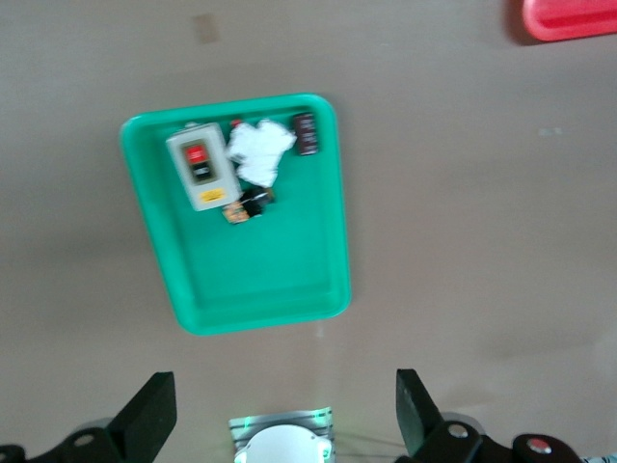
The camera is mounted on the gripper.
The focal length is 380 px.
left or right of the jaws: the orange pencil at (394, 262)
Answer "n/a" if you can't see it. n/a
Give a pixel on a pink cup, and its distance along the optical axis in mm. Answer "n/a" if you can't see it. n/a
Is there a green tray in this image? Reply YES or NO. YES
